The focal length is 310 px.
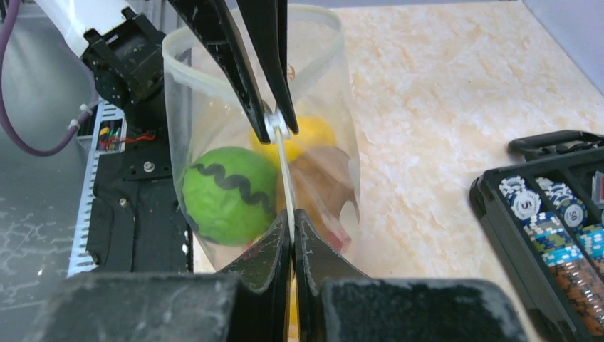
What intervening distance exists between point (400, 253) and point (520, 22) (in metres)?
0.59

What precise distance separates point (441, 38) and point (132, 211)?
0.60 m

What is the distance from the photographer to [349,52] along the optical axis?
550 millimetres

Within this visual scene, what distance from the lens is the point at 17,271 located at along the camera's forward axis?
12.99 inches

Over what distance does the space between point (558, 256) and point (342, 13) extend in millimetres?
526

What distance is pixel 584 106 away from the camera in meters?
0.52

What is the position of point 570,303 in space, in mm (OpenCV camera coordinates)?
(271, 132, 308)

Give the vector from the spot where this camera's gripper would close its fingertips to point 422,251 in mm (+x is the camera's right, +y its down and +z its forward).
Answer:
(153, 76, 231)

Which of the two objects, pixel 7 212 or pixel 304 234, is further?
pixel 7 212

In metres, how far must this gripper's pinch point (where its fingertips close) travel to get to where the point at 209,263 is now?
0.24

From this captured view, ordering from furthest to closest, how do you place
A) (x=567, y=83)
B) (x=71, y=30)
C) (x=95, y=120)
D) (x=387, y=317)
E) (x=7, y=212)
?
(x=567, y=83) > (x=95, y=120) > (x=7, y=212) > (x=71, y=30) > (x=387, y=317)

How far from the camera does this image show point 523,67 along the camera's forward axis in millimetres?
564

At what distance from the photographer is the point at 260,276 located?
0.243 ft

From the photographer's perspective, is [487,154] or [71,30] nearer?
[71,30]

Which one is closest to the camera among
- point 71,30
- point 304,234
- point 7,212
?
point 304,234

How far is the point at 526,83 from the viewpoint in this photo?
0.54 meters

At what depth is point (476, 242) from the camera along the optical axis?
389 mm

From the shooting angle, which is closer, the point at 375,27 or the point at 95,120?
the point at 95,120

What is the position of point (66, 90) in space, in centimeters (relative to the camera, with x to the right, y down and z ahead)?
(-35.7, -12.6, 46.1)

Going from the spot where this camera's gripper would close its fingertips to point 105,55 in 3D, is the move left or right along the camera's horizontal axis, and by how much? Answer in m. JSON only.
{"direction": "left", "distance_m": 0.191}

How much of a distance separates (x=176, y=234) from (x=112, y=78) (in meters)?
0.18

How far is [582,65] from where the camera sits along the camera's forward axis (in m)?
0.58

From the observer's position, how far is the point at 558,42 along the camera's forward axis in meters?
0.63

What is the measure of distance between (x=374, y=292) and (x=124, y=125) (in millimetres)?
485

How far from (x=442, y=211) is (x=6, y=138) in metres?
0.59

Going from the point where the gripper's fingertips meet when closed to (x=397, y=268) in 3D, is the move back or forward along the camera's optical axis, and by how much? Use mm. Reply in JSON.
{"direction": "forward", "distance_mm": 218}

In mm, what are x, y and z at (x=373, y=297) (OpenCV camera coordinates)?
(8, 14, 33)
